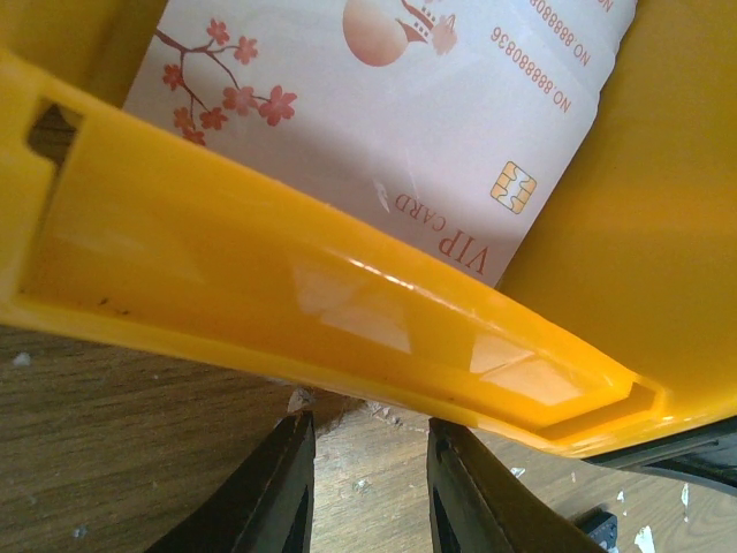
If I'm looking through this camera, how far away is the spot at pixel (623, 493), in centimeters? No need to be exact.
approximately 18 cm

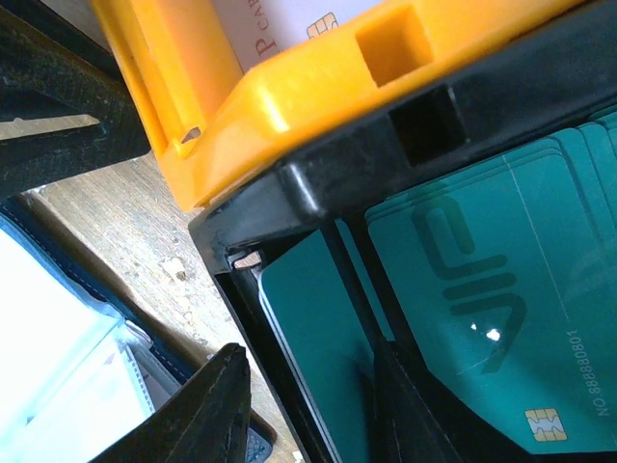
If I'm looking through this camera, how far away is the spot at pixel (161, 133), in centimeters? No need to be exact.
approximately 9 cm

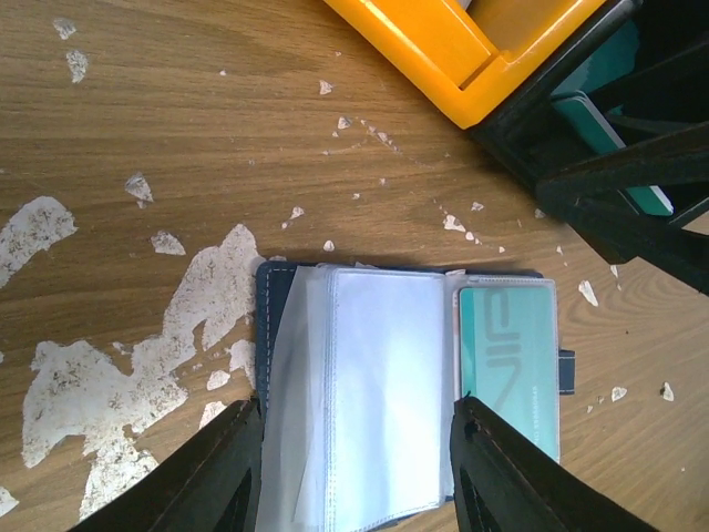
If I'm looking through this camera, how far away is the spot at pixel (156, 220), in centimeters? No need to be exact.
approximately 14 cm

